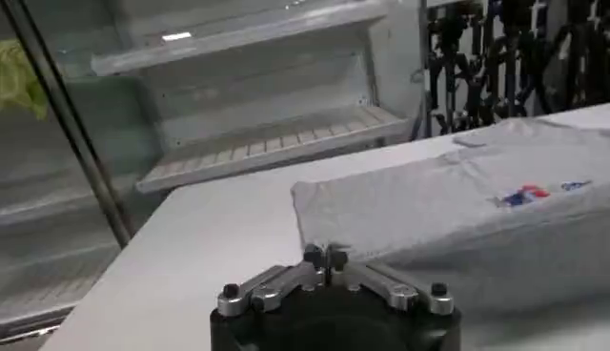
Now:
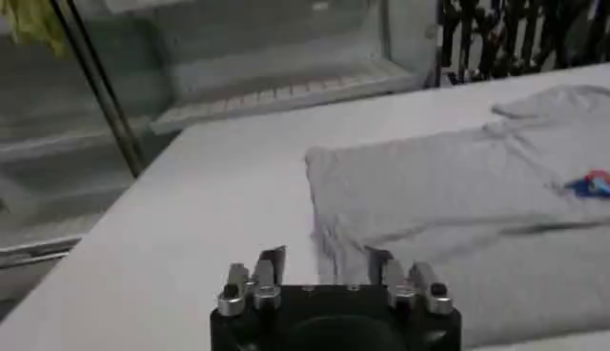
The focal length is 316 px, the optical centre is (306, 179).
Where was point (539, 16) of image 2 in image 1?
[517, 59]
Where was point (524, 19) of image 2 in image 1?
[504, 63]
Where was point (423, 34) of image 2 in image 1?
[409, 79]
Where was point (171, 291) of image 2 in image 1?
out of view
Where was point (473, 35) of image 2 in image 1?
[457, 79]
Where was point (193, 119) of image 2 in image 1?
[182, 176]
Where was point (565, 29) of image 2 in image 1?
[542, 69]
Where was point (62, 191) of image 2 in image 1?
[39, 259]
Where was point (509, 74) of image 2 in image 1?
[495, 116]
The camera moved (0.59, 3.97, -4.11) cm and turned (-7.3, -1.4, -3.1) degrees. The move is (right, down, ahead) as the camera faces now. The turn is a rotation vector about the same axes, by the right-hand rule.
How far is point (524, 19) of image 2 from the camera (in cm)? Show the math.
Same point in image 1: (504, 63)
Lens distortion: small
Without the rotation = (504, 63) rotated by (7.3, 1.4, 3.1) degrees = (534, 25)
Shift in x = 534 - 524 = 10 px
Pixels from centre = 534 - 306 = 228 px
Depth = (focal length * move right - pixels from centre * move ahead) / shift = (316 * 0.59 - 228 * (-4.11)) / 10 = (186.44 - (-937.08)) / 10 = 1123.52 / 10 = 112.4 cm
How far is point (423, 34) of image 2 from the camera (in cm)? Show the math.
Same point in image 1: (409, 79)
Lens distortion: small
Without the rotation = (409, 79) rotated by (7.3, 1.4, 3.1) degrees = (430, 38)
Shift in x = 430 - 423 = 7 px, too small to triangulate
Depth by eye ~ 132.2 cm
